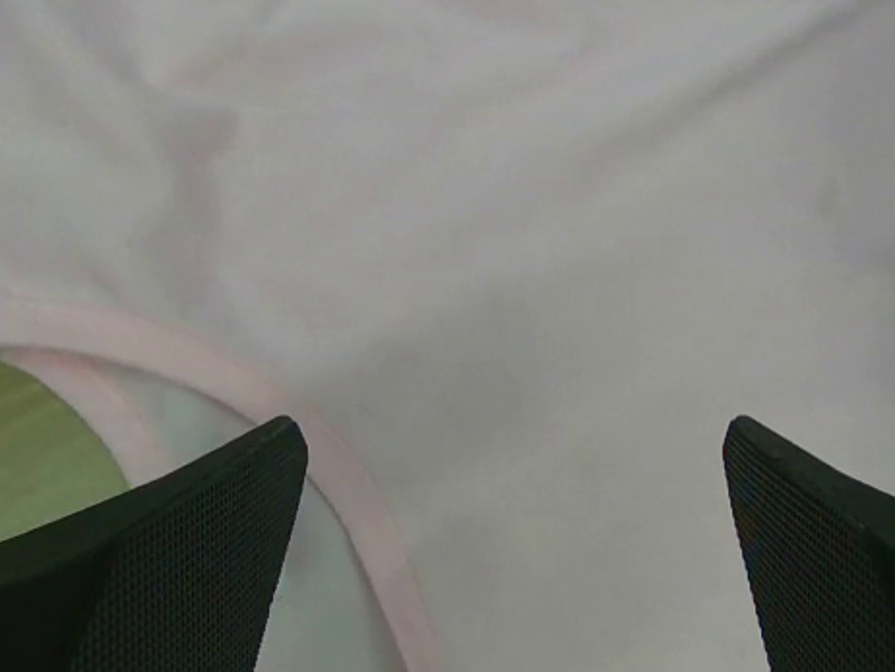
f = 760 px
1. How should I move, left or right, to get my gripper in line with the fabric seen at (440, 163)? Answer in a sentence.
To grasp the fabric seen at (440, 163), the jaws have to slide left.
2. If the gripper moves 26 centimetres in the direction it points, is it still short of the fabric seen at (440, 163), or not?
no
